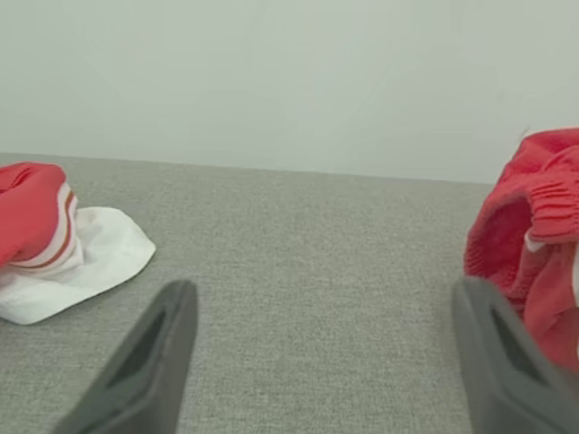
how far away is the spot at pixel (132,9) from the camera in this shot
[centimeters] 61.7 centimeters
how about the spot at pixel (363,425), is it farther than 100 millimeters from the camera yep
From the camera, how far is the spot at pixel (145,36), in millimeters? 625 millimeters
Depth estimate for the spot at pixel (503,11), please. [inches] 24.2 inches
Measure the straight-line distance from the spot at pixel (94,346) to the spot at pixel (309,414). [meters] 0.100 meters
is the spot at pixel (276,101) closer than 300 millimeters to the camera nope
